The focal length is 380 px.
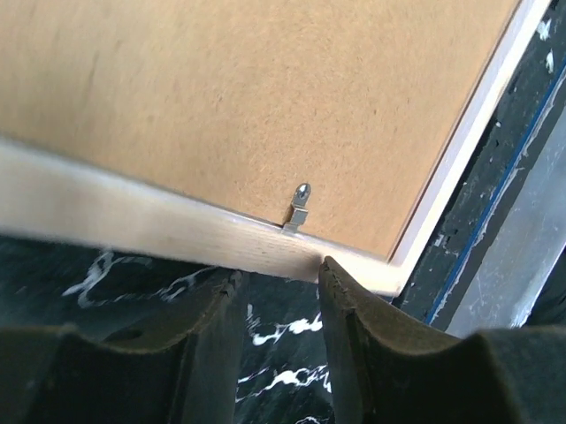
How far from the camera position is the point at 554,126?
35.4 centimetres

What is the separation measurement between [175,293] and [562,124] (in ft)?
1.33

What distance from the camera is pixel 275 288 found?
0.562ft

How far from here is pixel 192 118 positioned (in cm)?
11.0

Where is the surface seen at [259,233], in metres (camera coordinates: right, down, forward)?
(-0.009, 0.008, 0.143)

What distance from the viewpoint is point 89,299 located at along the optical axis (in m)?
0.11

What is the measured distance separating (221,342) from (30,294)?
5.4cm

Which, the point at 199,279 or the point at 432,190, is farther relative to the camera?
the point at 432,190

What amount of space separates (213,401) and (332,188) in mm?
102

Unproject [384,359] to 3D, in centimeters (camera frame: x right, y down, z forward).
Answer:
(1.4, 2.1, 5.4)

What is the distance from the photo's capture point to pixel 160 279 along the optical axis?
0.13 meters

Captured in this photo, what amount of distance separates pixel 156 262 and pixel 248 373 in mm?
87

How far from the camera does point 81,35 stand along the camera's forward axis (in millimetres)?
85

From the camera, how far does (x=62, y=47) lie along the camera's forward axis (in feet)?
0.27

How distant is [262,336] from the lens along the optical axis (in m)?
0.18

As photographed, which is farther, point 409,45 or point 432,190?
point 432,190

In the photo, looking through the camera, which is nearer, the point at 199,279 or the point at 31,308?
the point at 31,308

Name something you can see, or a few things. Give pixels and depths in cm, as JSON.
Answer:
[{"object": "wood rail", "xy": [140, 230], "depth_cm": 11.1}, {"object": "metal clip", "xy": [297, 208], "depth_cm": 15.4}]
